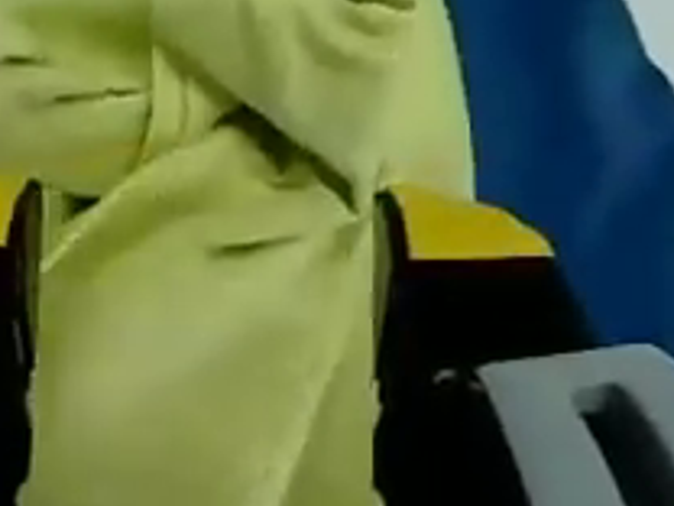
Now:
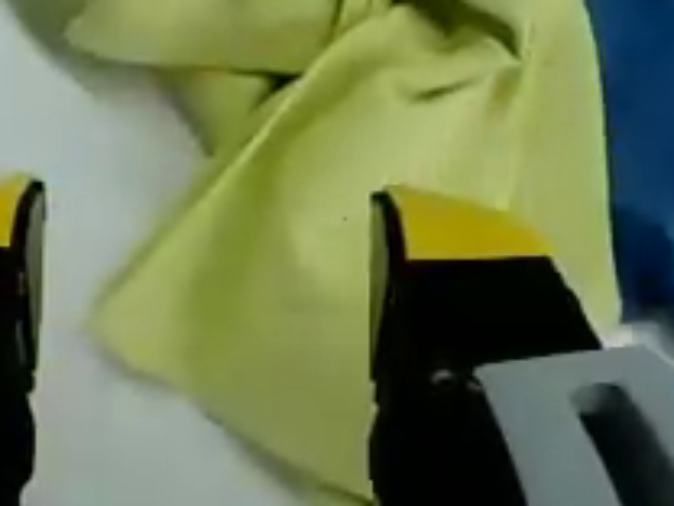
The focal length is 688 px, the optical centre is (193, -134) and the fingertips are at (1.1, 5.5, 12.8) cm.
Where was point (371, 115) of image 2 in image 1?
[162, 270]
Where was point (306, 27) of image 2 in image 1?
[108, 146]
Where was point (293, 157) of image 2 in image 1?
[80, 305]
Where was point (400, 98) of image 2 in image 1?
[200, 253]
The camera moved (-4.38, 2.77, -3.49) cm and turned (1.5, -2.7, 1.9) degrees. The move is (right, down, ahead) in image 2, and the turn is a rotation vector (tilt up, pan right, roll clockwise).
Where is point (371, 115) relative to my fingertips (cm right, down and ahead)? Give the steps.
In image 1: (162, 270)
Lens distortion: too large to triangulate
Estimated depth ≈ 16.4 cm
Right of the camera ≈ 4.5 cm
Down from the camera ≈ 6.4 cm
From the fingertips = (right, down, depth) − fingertips = (4.5, 6.4, 16.4) − (1.1, 5.5, 12.8) = (3.4, 0.9, 3.6) cm
Would the fingertips close on that exact spot? no
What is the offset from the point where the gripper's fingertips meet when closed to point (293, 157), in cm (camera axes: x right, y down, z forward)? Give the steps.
In image 1: (80, 305)
Lens distortion: too large to triangulate
Estimated depth ≈ 16.2 cm
Right of the camera ≈ 2.5 cm
Down from the camera ≈ 7.4 cm
From the fingertips = (right, down, depth) − fingertips = (2.5, 7.4, 16.2) − (1.1, 5.5, 12.8) = (1.4, 1.9, 3.4) cm
Would the fingertips close on that exact spot? no
